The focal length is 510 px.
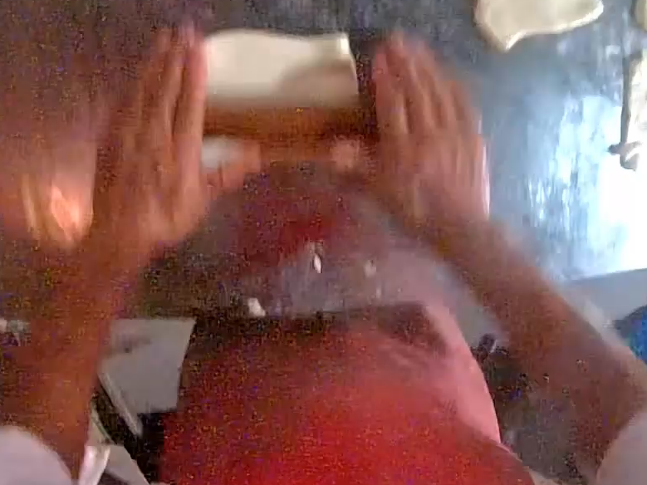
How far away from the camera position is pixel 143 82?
0.363m

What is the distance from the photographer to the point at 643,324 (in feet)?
5.067

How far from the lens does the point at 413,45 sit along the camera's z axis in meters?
0.396

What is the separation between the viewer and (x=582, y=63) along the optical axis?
0.429 meters

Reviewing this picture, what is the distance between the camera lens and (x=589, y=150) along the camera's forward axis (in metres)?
0.465

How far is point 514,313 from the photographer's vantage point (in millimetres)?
382
